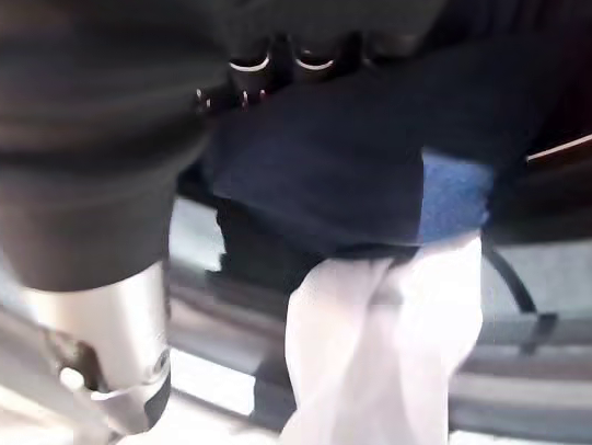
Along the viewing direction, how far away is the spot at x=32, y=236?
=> I'd estimate 6.0 cm.
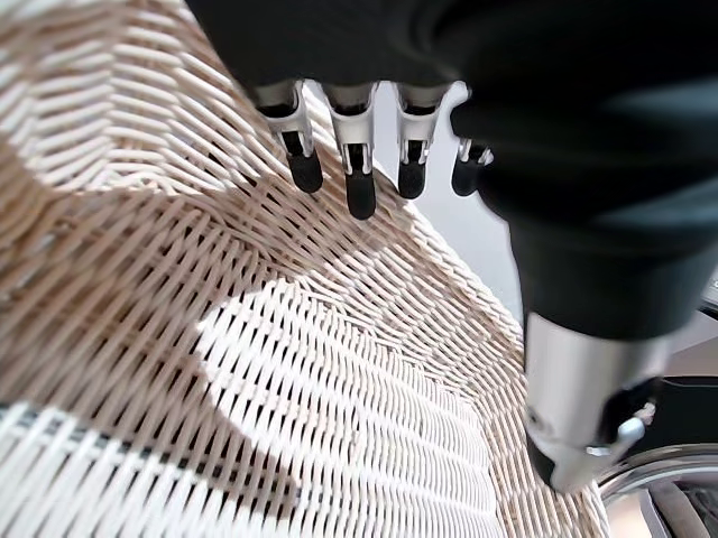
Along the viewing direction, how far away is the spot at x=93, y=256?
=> I'd estimate 11.1 cm.
